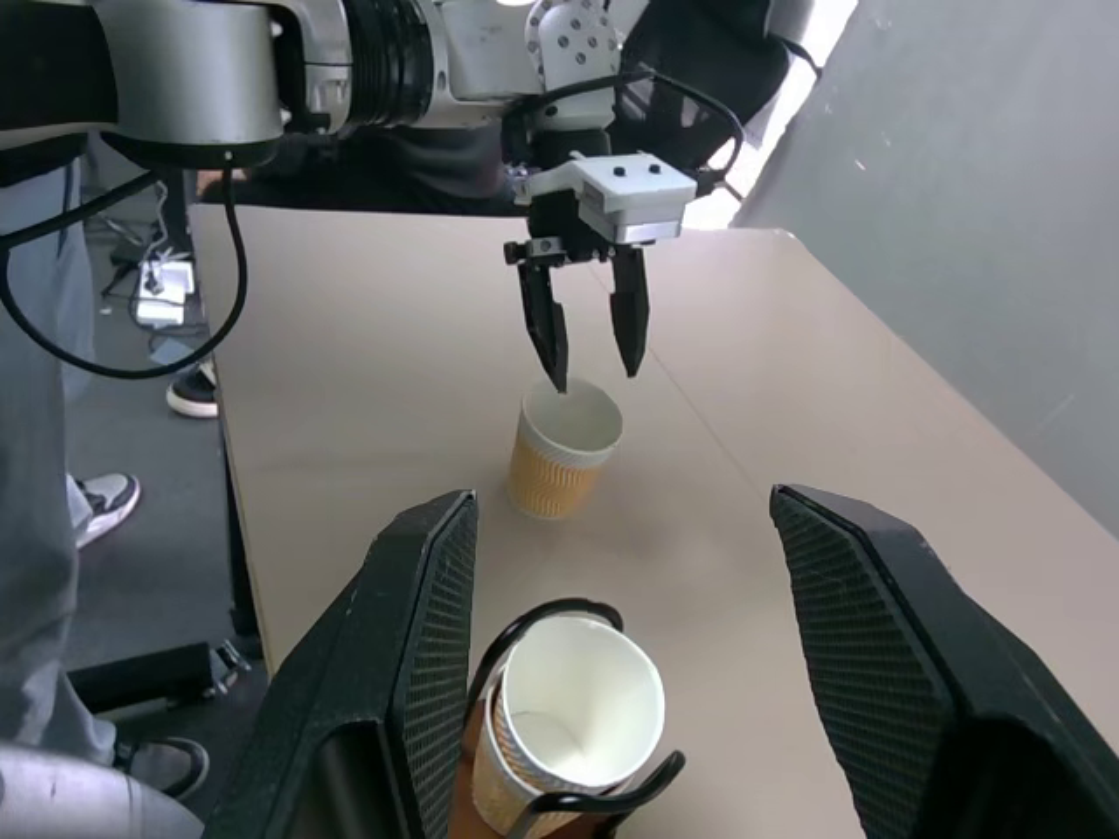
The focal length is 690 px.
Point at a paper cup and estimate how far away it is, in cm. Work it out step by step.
Pixel: (569, 432)
Opposite edges: (553, 518), (578, 380)
Apparent size = √((578 − 553)² + (518 − 380)²) = 140 px
Physical size ≈ 9.7 cm
Depth = focal length × physical size / apparent size = 690 × 9.7 / 140 = 47.8 cm
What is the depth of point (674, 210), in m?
0.314
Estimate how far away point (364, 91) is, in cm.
31.0
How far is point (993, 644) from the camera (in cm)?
6.5
